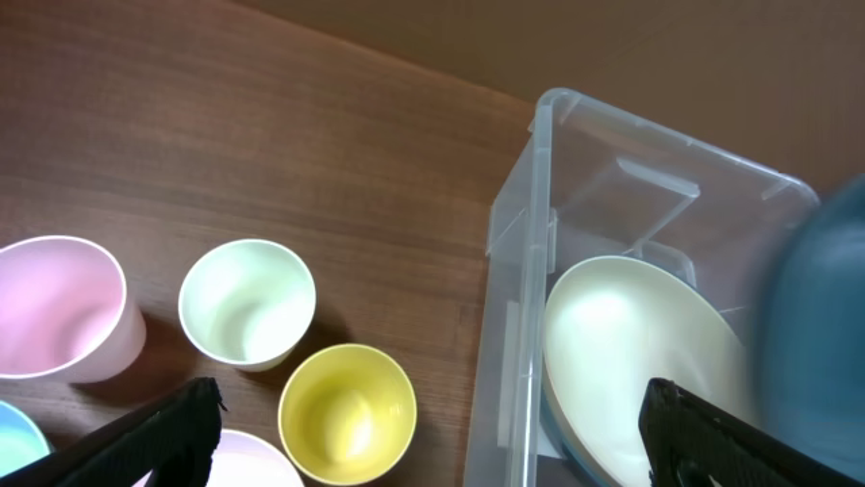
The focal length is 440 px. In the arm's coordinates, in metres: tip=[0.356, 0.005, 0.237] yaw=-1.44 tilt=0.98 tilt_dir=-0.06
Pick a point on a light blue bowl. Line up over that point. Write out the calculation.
Light blue bowl: pixel (25, 447)
Going straight down, the gripper lands at: (335, 453)
Gap right in the image ~ -0.177 m
Gap up in the image ~ 0.000 m
Image right, in the arm's axes = (cos(yaw), sin(yaw)) = (cos(-1.44), sin(-1.44)) = (0.130, -0.991)
Image up, in the arm's axes = (-sin(yaw), cos(yaw)) = (0.991, 0.130)
Move = gap right * image right + gap up * image up = -0.177 * (0.130, -0.991) + 0.000 * (0.991, 0.130) = (-0.023, 0.175) m
New position = tip + move = (0.356, 0.005) + (-0.023, 0.175) = (0.333, 0.180) m
Distance to move = sqrt((-0.023)**2 + 0.175**2) = 0.177 m
Lined up already (within 0.02 m)? 0.177 >= 0.02, so no
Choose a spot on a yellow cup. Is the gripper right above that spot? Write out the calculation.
Yellow cup: pixel (346, 401)
Going straight down, the gripper lands at: (335, 453)
Gap right in the image ~ 0.004 m
Gap up in the image ~ 0.035 m
Image right, in the arm's axes = (cos(yaw), sin(yaw)) = (cos(-1.44), sin(-1.44)) = (0.130, -0.991)
Image up, in the arm's axes = (-sin(yaw), cos(yaw)) = (0.991, 0.130)
Move = gap right * image right + gap up * image up = 0.004 * (0.130, -0.991) + 0.035 * (0.991, 0.130) = (0.035, 0.001) m
New position = tip + move = (0.356, 0.005) + (0.035, 0.001) = (0.391, 0.006) m
Distance to move = sqrt(0.035**2 + 0.001**2) = 0.035 m
Lined up (within 0.02 m)? 0.035 >= 0.02, so no
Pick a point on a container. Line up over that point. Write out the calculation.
Container: pixel (619, 188)
Going straight down, the gripper lands at: (335, 453)
Gap right in the image ~ 0.228 m
Gap up in the image ~ 0.223 m
Image right, in the arm's axes = (cos(yaw), sin(yaw)) = (cos(-1.44), sin(-1.44)) = (0.130, -0.991)
Image up, in the arm's axes = (-sin(yaw), cos(yaw)) = (0.991, 0.130)
Move = gap right * image right + gap up * image up = 0.228 * (0.130, -0.991) + 0.223 * (0.991, 0.130) = (0.251, -0.197) m
New position = tip + move = (0.356, 0.005) + (0.251, -0.197) = (0.607, -0.192) m
Distance to move = sqrt(0.251**2 + (-0.197)**2) = 0.319 m
Lined up already (within 0.02 m)? 0.319 >= 0.02, so no
